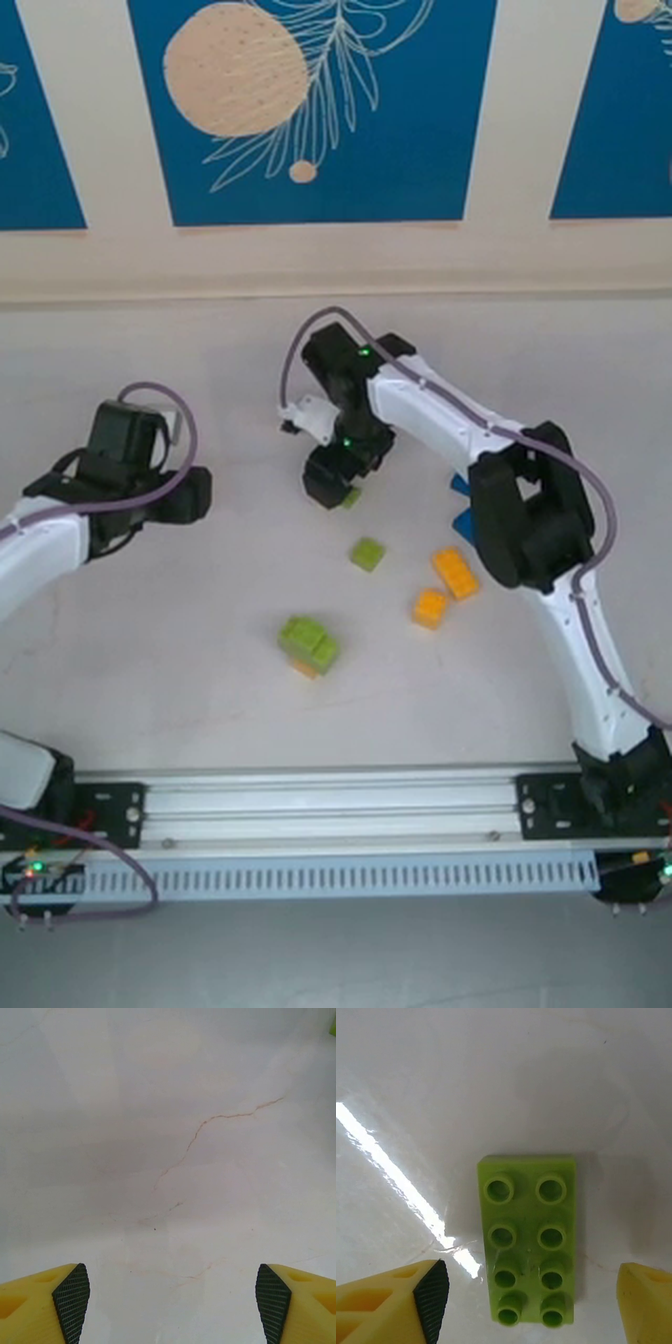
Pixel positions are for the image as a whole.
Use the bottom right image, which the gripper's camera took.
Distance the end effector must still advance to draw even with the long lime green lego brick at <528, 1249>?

0.5 cm.

